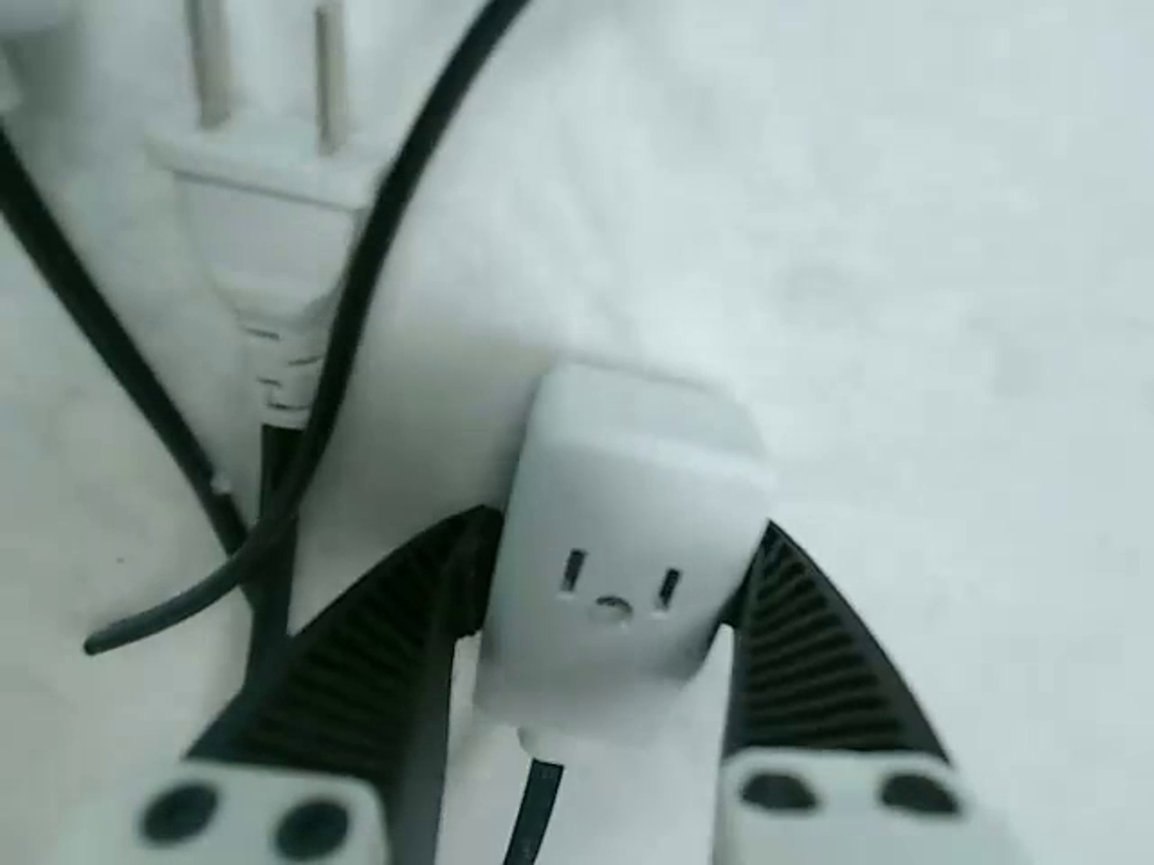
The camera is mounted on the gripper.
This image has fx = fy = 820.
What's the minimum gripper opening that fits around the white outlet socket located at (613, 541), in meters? 0.033
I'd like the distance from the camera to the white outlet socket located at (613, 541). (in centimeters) 11.2
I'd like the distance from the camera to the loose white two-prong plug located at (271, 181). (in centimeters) 10.8
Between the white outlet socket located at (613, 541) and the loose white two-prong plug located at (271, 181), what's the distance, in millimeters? 66
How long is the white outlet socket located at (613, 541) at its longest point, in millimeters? 57
